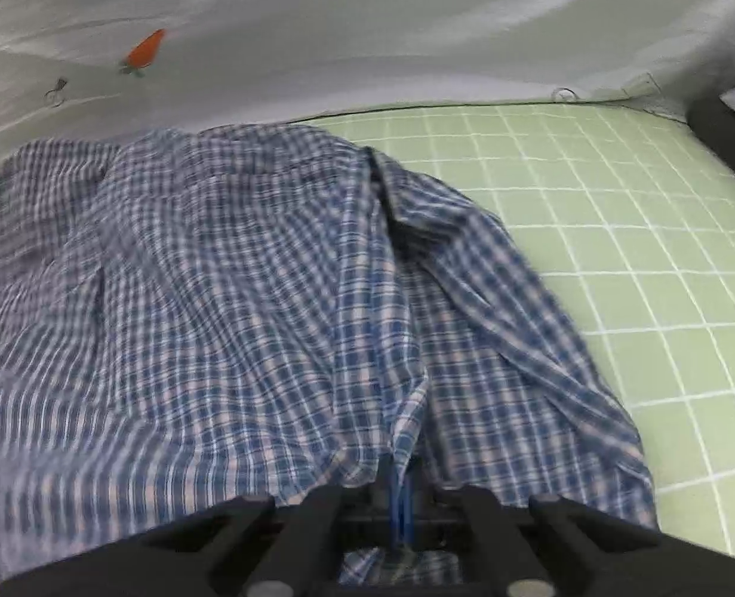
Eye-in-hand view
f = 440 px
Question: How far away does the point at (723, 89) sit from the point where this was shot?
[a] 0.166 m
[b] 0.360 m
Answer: b

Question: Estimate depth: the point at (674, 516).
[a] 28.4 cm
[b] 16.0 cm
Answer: b

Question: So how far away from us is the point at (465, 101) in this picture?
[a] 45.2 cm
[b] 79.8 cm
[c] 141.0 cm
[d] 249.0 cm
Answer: a

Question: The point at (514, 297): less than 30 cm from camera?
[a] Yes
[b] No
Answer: a

